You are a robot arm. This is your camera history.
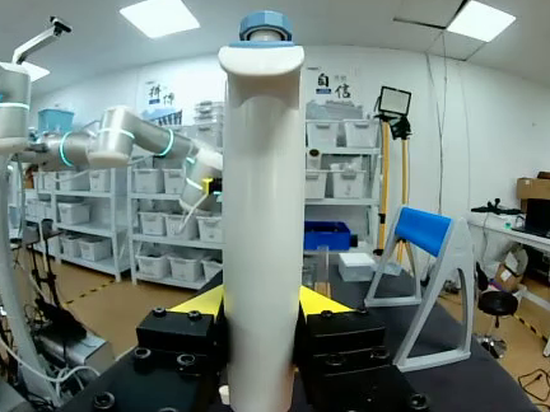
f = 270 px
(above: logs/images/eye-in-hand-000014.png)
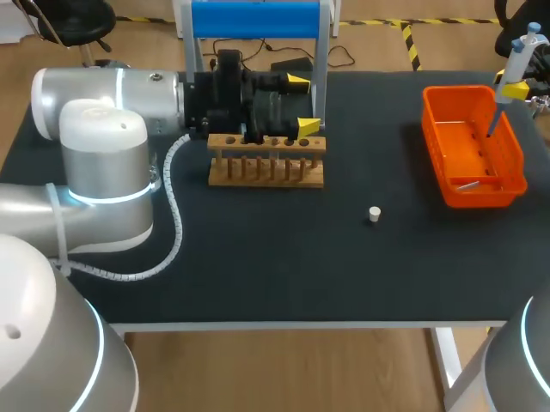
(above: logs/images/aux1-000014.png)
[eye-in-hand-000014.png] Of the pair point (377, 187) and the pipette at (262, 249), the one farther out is point (377, 187).
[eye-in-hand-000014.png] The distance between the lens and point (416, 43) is 225 cm.
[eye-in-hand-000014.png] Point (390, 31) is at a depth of 211 cm.
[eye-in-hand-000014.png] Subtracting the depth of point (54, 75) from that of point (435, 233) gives -219 cm.
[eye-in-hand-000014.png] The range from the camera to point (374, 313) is 61 cm.
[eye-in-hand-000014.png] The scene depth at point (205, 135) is 226 cm.
